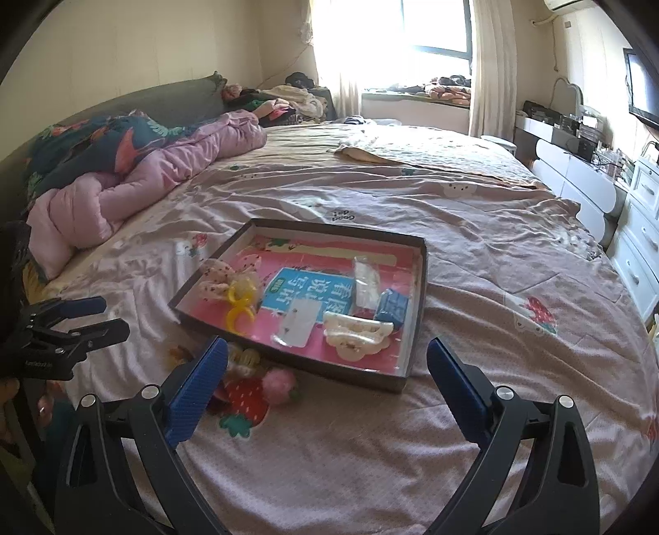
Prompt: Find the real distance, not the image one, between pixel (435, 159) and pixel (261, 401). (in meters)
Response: Best guess: 0.904m.

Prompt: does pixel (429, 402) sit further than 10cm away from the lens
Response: yes

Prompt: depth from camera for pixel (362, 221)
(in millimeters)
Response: Depth: 476mm.

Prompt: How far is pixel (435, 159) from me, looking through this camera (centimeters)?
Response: Maybe 79.3cm.

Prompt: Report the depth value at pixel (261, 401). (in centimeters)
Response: Its depth is about 22.3cm.

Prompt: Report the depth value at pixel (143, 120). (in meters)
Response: 0.648m, roughly.

